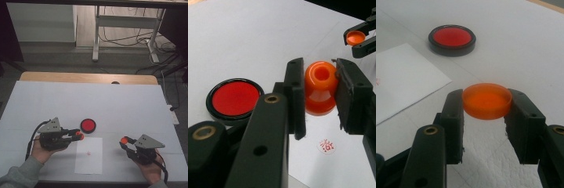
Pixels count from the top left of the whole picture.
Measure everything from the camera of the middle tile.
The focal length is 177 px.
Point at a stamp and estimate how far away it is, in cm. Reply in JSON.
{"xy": [321, 88], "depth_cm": 9.9}
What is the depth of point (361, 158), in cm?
20.3
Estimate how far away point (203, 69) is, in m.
0.26
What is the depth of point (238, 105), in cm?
21.2
